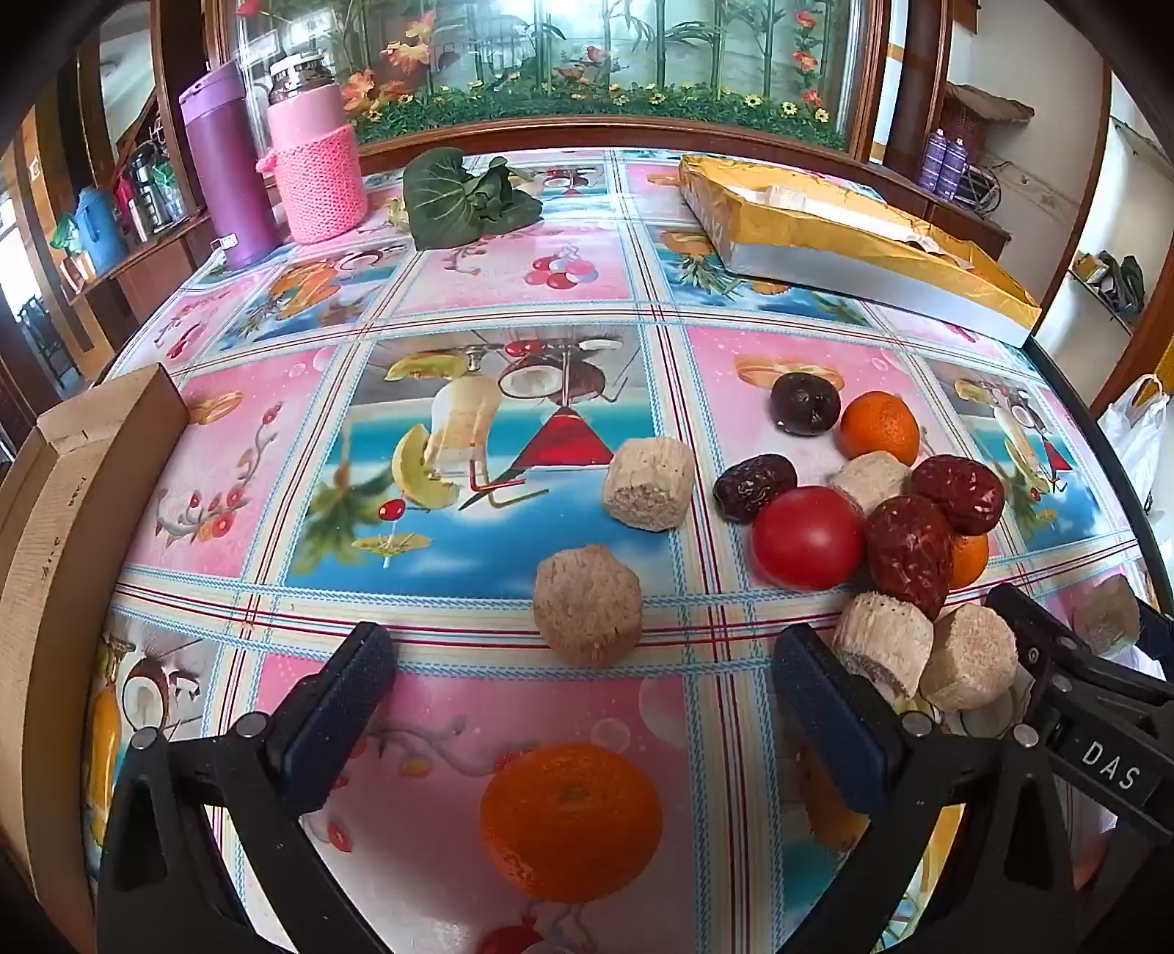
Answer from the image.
If I nudge the pink flask away from the red tomato at (x=807, y=537), which way does it travel in the photo, right or left? Answer: Left.
Which is horizontally closer to the left edge of the image, the dark plum or the pink flask? Answer: The pink flask.
To avoid crossing, the arm entering from the image's right edge should take which object, the red tomato at (x=807, y=537) or the beige round cake? Answer: The red tomato.
If the dark plum gets towed away from the middle of the image, which side goes last, right or left? Answer: Left.
